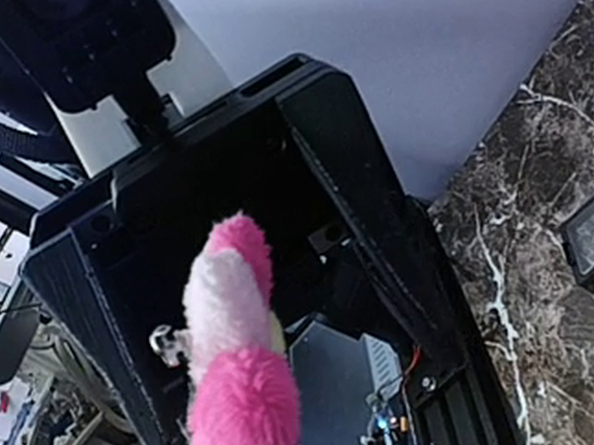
nearer to lens (pixel <548, 0> / pixel <407, 234>) = pixel <407, 234>
nearer to lens (pixel <506, 304> / pixel <94, 76>) = pixel <94, 76>
nearer to lens (pixel <548, 273> / pixel <416, 199>) = pixel <548, 273>
straight-line distance pixel <506, 304> to pixel <306, 339> (m) = 0.395
pixel <306, 339> distance from lens (m) = 0.900
pixel <94, 76> / pixel <407, 234> distance (m) = 0.082
